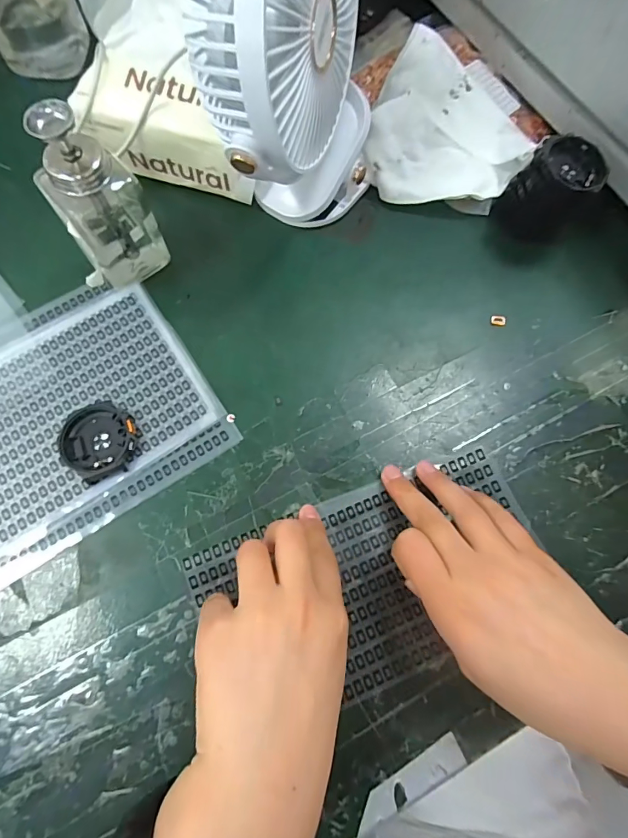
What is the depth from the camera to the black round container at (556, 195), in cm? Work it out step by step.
Edge pixels: (504, 233), (593, 144)
Physical span across the line of sight ~ 10.1 cm
Apparent span = sqrt((593 - 504)**2 + (233 - 144)**2) = 126 px
Focal length ~ 430 px
Depth = focal length * physical span / apparent span = 430 * 10.1 / 126 = 34.5 cm
